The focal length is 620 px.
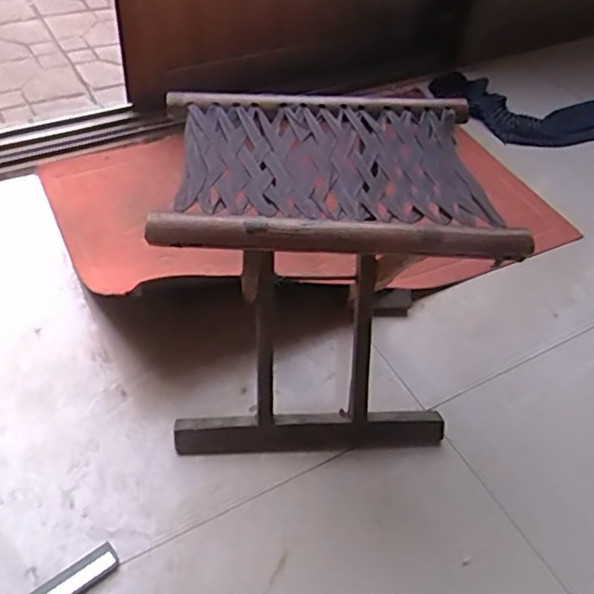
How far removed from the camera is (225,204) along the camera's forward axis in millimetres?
516

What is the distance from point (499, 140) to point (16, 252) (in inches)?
35.66

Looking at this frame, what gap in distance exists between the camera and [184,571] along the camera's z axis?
2.040ft

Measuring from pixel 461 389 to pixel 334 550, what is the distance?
270 mm

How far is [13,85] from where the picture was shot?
1689mm

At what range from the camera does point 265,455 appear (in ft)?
2.347

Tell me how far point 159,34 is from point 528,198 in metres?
0.708

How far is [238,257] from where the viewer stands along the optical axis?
912mm

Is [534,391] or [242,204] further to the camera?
[534,391]

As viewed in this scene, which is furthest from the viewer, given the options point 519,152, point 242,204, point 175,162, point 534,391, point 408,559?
point 519,152

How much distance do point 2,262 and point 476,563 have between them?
2.444 feet

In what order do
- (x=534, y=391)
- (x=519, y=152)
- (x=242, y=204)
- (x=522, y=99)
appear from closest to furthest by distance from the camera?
(x=242, y=204) → (x=534, y=391) → (x=519, y=152) → (x=522, y=99)

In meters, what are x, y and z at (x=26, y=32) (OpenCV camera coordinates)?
(-0.840, -0.822, 1.912)

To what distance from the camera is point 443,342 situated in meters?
0.855

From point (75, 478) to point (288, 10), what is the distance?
0.926 meters

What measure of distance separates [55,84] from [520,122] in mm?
1264

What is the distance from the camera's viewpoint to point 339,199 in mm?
544

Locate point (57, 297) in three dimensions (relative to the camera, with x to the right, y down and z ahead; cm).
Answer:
(-33.1, 0.1, 85.0)

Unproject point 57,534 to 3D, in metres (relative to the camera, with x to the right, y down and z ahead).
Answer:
(-0.248, 0.247, 0.639)

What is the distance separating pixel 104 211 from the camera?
0.975 meters

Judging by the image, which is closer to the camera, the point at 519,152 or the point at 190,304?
the point at 190,304

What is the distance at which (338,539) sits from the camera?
2.182ft

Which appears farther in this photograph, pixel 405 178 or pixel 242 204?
pixel 405 178
